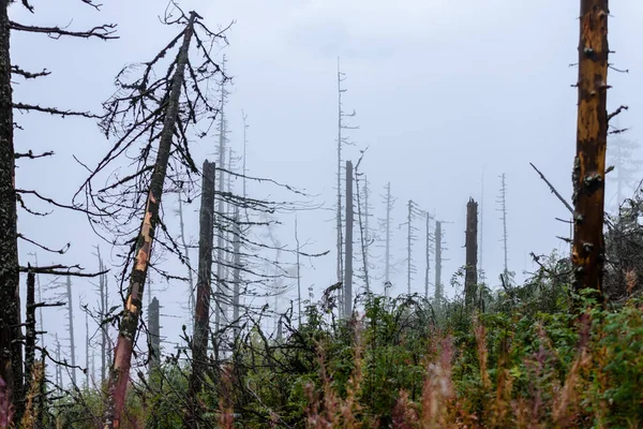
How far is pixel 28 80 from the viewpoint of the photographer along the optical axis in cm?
757

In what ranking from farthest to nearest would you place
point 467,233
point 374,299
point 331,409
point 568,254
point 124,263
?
point 467,233 > point 568,254 > point 124,263 > point 374,299 > point 331,409

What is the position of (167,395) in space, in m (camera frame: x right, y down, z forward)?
(-2.11, 2.47, 7.30)

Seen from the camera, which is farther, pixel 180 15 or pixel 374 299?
pixel 180 15

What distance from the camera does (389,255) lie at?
2675 inches

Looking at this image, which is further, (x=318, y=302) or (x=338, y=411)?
(x=318, y=302)

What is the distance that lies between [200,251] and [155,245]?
5.71 meters

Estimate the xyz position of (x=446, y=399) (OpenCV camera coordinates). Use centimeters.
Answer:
(56, 83, 239)

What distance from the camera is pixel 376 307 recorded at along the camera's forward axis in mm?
5699

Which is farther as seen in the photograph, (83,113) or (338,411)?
(83,113)

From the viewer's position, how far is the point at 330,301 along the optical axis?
23.0 feet

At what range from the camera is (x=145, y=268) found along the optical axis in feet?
21.1

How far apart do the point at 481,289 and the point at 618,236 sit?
270 cm

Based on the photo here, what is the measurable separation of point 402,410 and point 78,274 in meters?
5.27

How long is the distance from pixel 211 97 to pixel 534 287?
707cm

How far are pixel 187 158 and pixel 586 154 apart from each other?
5347 millimetres

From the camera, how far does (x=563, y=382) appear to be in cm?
378

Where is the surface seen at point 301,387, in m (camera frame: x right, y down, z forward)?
(-0.18, 1.57, 4.83)

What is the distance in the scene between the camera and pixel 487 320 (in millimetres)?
5562

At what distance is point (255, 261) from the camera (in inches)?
2842

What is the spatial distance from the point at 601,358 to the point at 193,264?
2791 inches

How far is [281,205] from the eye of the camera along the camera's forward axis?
9.80 m

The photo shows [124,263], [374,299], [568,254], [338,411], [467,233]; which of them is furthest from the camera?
[467,233]
